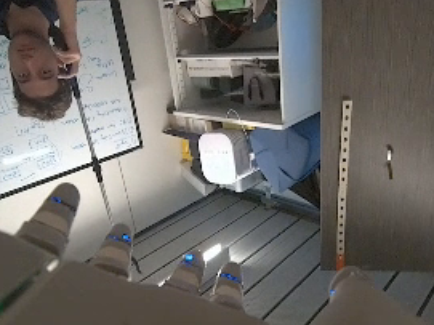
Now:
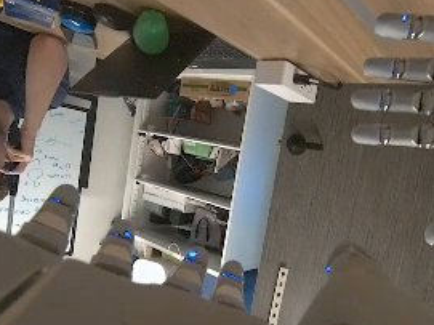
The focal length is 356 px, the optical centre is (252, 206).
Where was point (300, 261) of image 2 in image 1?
[363, 89]
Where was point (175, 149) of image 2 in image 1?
[206, 11]
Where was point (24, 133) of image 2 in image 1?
[65, 32]
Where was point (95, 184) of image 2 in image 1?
[141, 73]
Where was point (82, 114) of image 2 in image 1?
[105, 2]
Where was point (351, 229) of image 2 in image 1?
[417, 34]
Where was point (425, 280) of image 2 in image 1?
out of view
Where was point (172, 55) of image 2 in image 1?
out of view
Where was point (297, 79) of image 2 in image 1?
out of view
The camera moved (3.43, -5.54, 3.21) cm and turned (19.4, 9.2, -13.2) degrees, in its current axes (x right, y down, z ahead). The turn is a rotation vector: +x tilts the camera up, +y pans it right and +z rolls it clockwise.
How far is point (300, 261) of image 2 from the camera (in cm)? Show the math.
In image 1: (363, 89)
Lens distortion: small, but non-square pixels can throw off triangulation
Depth by eye ≈ 132.2 cm
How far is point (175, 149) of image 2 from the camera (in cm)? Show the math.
In image 1: (206, 11)
Lens distortion: small, but non-square pixels can throw off triangulation
Depth by eye ≈ 209.4 cm
